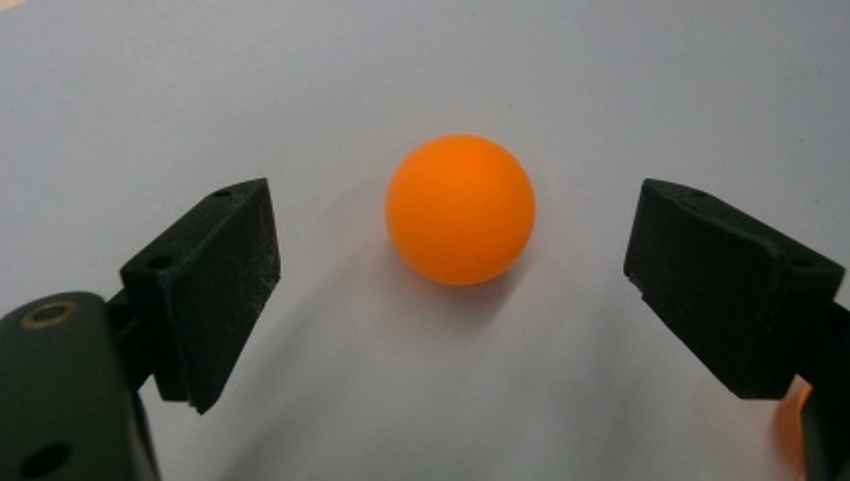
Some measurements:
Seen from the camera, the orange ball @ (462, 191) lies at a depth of 4.0 inches.
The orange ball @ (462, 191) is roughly 1.5 inches across.
